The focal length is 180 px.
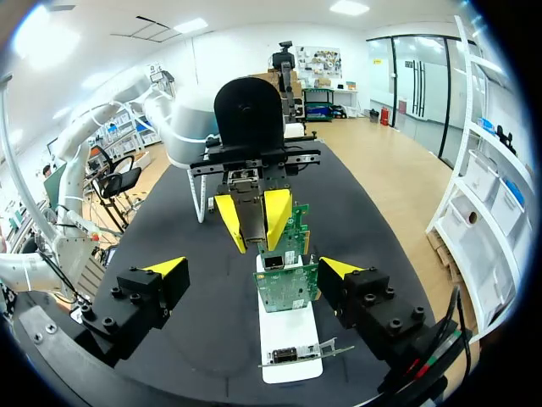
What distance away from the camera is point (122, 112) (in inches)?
127.40

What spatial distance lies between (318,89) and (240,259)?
408.2 cm

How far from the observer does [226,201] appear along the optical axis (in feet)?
0.482

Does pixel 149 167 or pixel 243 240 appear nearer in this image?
pixel 243 240

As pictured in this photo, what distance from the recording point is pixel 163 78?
2773 mm

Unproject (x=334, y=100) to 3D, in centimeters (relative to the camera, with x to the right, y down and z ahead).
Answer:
(178.6, -236.9, 359.5)

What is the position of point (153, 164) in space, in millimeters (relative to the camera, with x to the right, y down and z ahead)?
(-1992, -644, 2872)

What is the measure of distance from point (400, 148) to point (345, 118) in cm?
176.5

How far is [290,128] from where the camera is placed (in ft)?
7.703

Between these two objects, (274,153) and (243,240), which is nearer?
(243,240)

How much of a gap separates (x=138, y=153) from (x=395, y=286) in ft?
14.006

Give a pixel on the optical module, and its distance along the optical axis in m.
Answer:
[252, 219], 0.119 m

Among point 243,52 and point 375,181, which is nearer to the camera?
point 375,181

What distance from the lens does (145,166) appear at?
2.829m

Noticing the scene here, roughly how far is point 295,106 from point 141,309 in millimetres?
3585

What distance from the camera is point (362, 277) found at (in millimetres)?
67

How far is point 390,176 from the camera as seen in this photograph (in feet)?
5.482

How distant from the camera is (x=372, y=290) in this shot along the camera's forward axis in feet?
0.201
